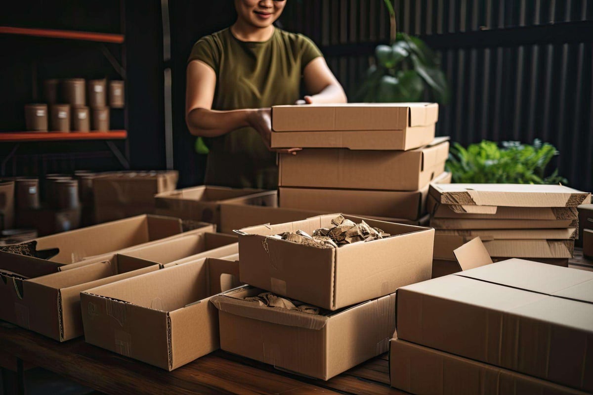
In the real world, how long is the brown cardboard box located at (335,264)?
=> ~0.40 metres
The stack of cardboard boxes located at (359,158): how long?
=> ~0.45 metres
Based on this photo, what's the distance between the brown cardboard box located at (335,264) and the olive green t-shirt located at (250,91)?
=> ~1.19 metres
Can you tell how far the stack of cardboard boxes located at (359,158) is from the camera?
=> ~2.22 metres
